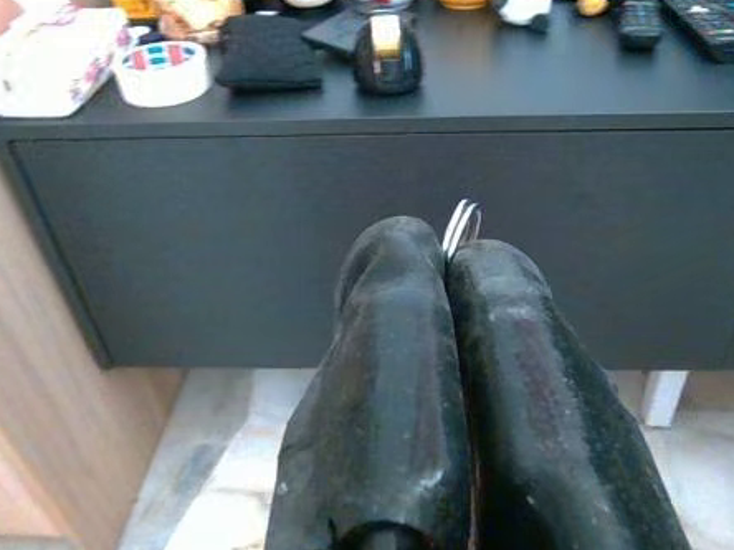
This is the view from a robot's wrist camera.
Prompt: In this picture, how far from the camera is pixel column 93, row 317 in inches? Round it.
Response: 32

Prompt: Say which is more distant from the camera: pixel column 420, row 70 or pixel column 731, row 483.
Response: pixel column 731, row 483

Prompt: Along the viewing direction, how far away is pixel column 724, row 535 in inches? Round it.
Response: 33

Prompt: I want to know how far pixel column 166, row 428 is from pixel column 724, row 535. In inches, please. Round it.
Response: 32

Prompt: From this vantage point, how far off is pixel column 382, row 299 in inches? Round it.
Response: 3

